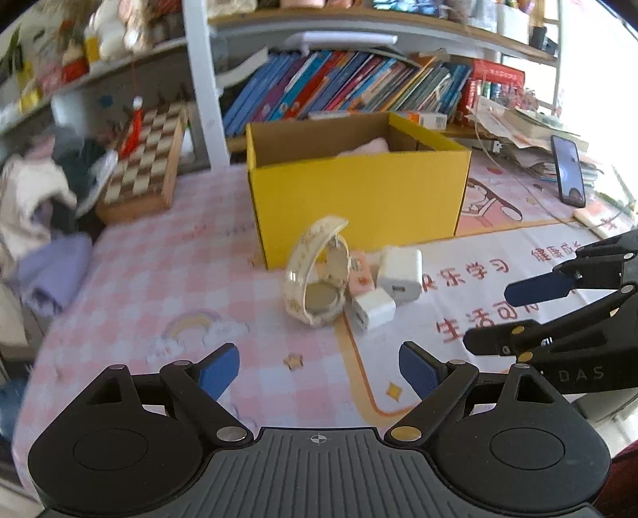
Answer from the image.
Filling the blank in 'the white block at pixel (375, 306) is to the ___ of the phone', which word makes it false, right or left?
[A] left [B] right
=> B
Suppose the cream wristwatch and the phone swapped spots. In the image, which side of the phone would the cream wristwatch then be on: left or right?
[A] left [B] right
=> B
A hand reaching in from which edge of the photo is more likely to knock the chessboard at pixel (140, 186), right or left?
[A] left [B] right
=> A
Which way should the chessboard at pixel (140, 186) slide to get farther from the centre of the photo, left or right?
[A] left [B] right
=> A
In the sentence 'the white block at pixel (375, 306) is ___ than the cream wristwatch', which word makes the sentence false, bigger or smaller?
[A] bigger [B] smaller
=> A
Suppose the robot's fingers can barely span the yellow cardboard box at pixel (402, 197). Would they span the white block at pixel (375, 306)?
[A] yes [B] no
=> A
